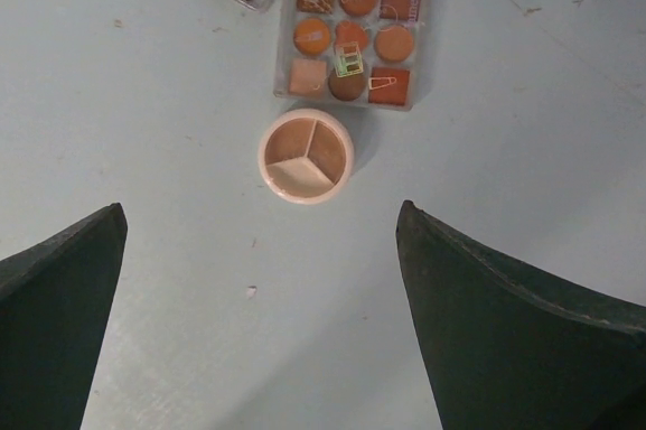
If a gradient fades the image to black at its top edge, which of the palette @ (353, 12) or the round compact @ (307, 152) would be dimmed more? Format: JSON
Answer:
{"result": "the palette"}
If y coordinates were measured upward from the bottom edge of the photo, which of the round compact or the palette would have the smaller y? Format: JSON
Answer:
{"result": "the round compact"}
